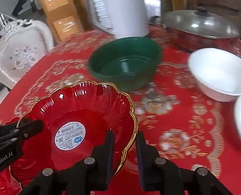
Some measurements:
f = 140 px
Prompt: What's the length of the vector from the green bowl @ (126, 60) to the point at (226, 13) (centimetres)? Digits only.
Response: 79.9

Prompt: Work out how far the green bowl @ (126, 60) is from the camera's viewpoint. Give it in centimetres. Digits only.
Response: 37.6

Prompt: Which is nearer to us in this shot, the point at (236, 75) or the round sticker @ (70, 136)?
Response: round sticker @ (70, 136)

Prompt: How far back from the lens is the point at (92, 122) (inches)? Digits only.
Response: 6.4

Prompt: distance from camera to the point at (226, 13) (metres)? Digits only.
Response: 0.564

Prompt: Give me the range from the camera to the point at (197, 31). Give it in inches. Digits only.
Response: 15.5

